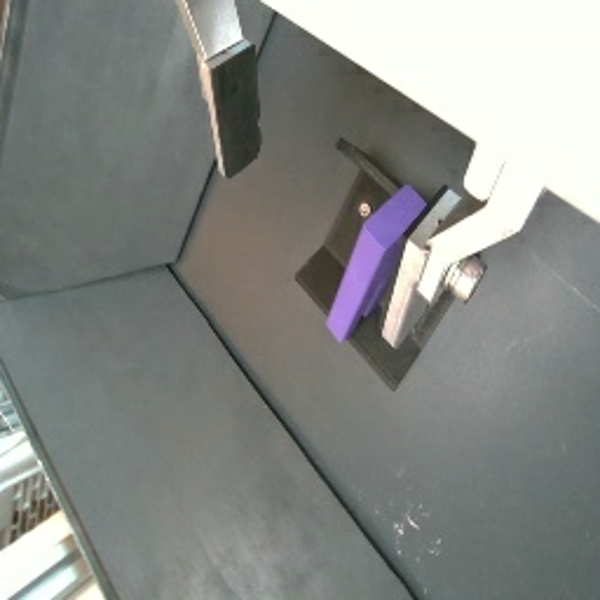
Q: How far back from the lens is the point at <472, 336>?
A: 31.0 cm
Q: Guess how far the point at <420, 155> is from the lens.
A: 31.9 cm
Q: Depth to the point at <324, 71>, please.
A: 35.5 cm
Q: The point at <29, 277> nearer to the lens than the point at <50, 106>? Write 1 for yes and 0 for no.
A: 0
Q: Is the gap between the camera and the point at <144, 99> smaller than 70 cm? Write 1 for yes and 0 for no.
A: 1
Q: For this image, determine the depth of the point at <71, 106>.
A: 37.9 cm
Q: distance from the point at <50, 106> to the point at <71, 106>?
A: 2.1 cm
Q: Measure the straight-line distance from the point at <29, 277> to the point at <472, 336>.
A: 50.0 cm
